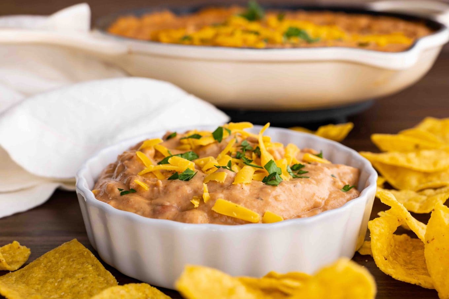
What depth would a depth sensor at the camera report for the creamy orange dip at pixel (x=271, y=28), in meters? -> 0.561 meters.
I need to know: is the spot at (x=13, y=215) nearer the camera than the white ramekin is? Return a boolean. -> False
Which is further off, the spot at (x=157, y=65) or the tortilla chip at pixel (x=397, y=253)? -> The spot at (x=157, y=65).
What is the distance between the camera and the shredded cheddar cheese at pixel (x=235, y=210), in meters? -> 0.313 meters.
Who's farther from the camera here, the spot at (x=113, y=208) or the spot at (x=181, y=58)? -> The spot at (x=181, y=58).
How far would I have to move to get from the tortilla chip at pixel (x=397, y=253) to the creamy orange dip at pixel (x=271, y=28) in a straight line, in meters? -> 0.262 meters.
